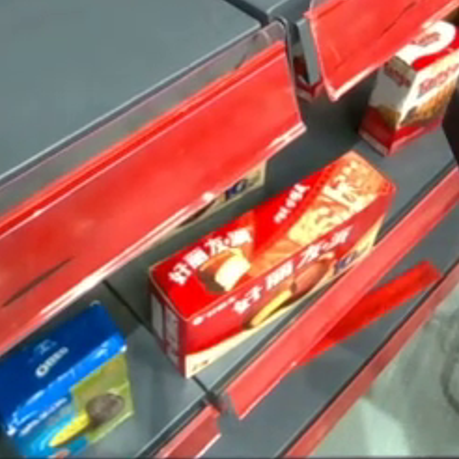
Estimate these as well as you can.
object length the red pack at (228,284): 244 mm.
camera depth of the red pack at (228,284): 490 mm.
